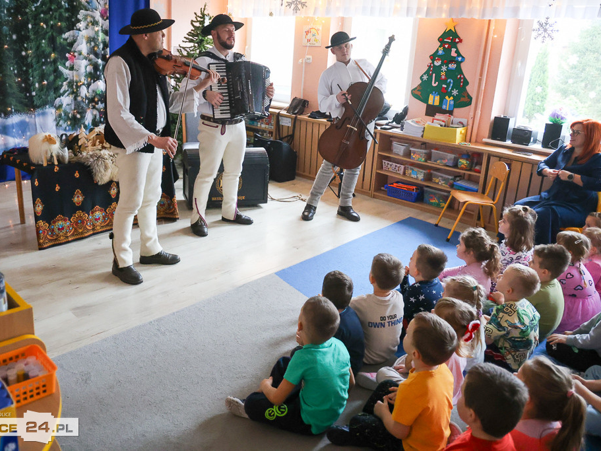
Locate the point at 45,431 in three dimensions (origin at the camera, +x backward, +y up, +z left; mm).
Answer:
(-1260, -520, 643)

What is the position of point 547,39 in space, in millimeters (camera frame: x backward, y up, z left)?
(-4433, 1626, -2169)

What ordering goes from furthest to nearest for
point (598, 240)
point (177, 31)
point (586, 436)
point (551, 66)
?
point (177, 31)
point (551, 66)
point (598, 240)
point (586, 436)

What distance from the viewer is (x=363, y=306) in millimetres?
2346

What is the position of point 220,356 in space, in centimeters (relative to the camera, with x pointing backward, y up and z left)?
(-247, -64, 39)

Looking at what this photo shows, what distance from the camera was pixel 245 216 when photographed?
14.1 ft

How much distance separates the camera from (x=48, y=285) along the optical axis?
3045mm

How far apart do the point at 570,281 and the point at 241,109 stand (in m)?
2.45

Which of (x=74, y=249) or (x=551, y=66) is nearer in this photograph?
(x=74, y=249)

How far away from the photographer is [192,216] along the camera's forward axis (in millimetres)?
4047

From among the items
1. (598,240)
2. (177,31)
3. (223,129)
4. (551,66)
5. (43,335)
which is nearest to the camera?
(43,335)

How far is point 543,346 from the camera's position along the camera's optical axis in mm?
2704

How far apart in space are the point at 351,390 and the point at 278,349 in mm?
444

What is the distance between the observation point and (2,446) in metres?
1.12

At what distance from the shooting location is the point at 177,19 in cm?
614

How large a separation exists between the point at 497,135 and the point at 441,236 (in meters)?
1.16

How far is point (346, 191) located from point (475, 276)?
2.01m

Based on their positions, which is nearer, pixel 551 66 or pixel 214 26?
pixel 214 26

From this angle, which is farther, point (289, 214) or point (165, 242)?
point (289, 214)

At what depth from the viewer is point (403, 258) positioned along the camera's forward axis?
3.77 metres

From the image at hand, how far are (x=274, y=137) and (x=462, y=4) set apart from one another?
2598mm

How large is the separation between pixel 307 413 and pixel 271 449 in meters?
0.20

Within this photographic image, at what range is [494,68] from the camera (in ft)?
15.0
